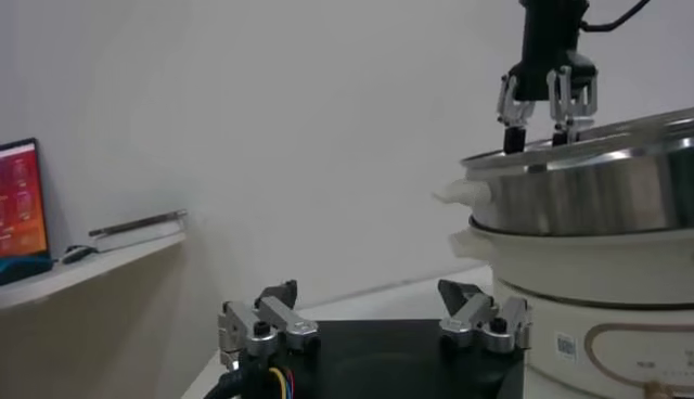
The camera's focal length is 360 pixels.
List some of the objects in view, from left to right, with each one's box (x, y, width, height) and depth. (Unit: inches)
- monitor: [0, 139, 50, 120]; 26.5 in
- stainless steel steamer tray: [462, 108, 232, 128]; 9.4 in

